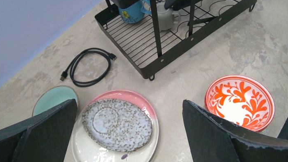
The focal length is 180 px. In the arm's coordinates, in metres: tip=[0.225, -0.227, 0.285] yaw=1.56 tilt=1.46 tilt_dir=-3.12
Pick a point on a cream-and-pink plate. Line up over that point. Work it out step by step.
Cream-and-pink plate: pixel (96, 158)
Spot straight below the gripper: (163, 159)
Error right in the picture ≈ -0.144 m
Error up in the picture ≈ 0.006 m
Picture right, in the arm's axes = (cos(yaw), sin(yaw)) = (cos(1.56), sin(1.56)) = (0.011, 1.000)
Picture up, in the arm's axes = (-sin(yaw), cos(yaw)) = (-1.000, 0.011)
Move = error right × picture right + error up × picture up = -0.144 × (0.011, 1.000) + 0.006 × (-1.000, 0.011) = (-0.008, -0.144) m
Target = tip + move = (0.225, -0.227) + (-0.008, -0.144) = (0.217, -0.371) m
Length of the move = √((-0.008)² + (-0.144)²) = 0.144 m
Lined up before the move (within 0.02 m)? 0.144 ≥ 0.02, so no
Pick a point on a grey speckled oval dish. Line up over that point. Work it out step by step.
Grey speckled oval dish: pixel (117, 125)
Spot straight below the gripper: (163, 159)
Error right in the picture ≈ -0.099 m
Error up in the picture ≈ 0.075 m
Picture right, in the arm's axes = (cos(yaw), sin(yaw)) = (cos(1.56), sin(1.56)) = (0.011, 1.000)
Picture up, in the arm's axes = (-sin(yaw), cos(yaw)) = (-1.000, 0.011)
Move = error right × picture right + error up × picture up = -0.099 × (0.011, 1.000) + 0.075 × (-1.000, 0.011) = (-0.076, -0.098) m
Target = tip + move = (0.225, -0.227) + (-0.076, -0.098) = (0.149, -0.325) m
Length of the move = √((-0.076)² + (-0.098)²) = 0.124 m
Lined up before the move (within 0.02 m)? 0.124 ≥ 0.02, so no
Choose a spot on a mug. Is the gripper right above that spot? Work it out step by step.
Mug: pixel (165, 17)
Spot straight below the gripper: (163, 159)
Error right in the picture ≈ 0.041 m
Error up in the picture ≈ 0.343 m
Picture right, in the arm's axes = (cos(yaw), sin(yaw)) = (cos(1.56), sin(1.56)) = (0.011, 1.000)
Picture up, in the arm's axes = (-sin(yaw), cos(yaw)) = (-1.000, 0.011)
Move = error right × picture right + error up × picture up = 0.041 × (0.011, 1.000) + 0.343 × (-1.000, 0.011) = (-0.343, 0.045) m
Target = tip + move = (0.225, -0.227) + (-0.343, 0.045) = (-0.118, -0.182) m
Length of the move = √((-0.343)² + 0.045²) = 0.346 m
Lined up (within 0.02 m)? 0.346 ≥ 0.02, so no
